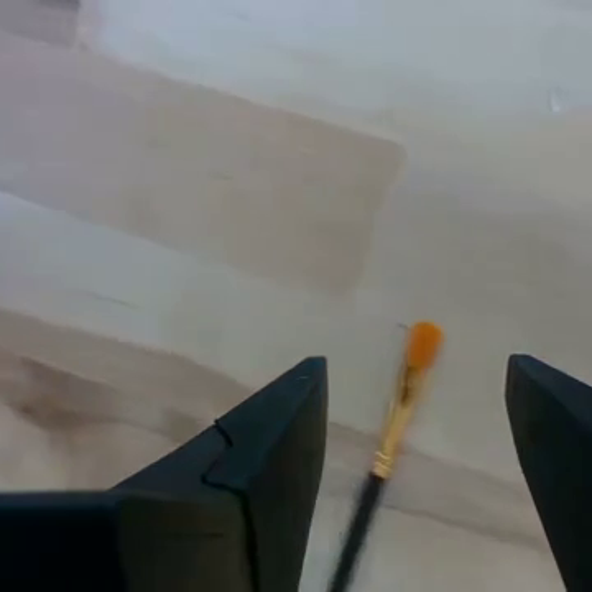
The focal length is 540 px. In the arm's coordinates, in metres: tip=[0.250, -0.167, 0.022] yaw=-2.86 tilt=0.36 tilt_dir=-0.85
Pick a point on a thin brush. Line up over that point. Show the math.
Thin brush: pixel (390, 431)
Spot straight below the gripper: (437, 358)
Error right in the picture ≈ -0.013 m
Error up in the picture ≈ -0.019 m
Picture right, in the arm's axes = (cos(yaw), sin(yaw)) = (cos(-2.86), sin(-2.86)) = (-0.961, -0.278)
Picture up, in the arm's axes = (-sin(yaw), cos(yaw)) = (0.278, -0.961)
Move = error right × picture right + error up × picture up = -0.013 × (-0.961, -0.278) + (-0.019) × (0.278, -0.961) = (0.007, 0.022) m
New position = tip + move = (0.250, -0.167) + (0.007, 0.022) = (0.257, -0.145) m
Distance to move = √(0.007² + 0.022²) = 0.023 m
Lined up before the move (within 0.02 m)? 0.023 ≥ 0.02, so no
